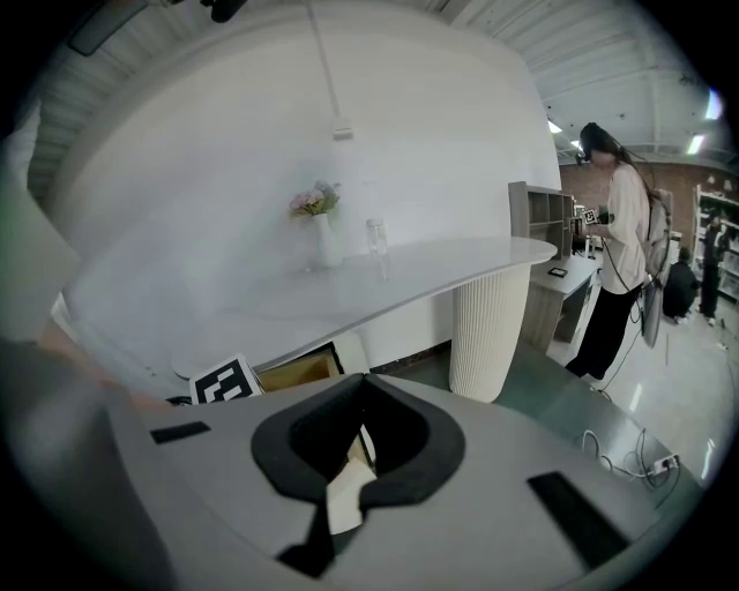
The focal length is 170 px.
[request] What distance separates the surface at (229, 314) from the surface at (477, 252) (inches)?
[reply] 29.9
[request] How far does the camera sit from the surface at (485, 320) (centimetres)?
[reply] 53.2
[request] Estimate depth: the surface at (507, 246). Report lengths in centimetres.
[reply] 49.4
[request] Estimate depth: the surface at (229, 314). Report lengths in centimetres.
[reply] 41.7
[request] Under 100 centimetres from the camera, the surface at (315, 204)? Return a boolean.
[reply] True
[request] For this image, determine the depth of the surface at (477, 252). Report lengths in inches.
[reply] 19.0
